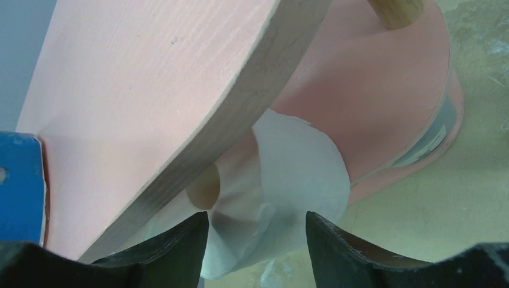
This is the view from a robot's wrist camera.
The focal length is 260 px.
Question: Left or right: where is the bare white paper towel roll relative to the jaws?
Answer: Right.

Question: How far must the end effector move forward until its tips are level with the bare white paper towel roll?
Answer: 10 mm.

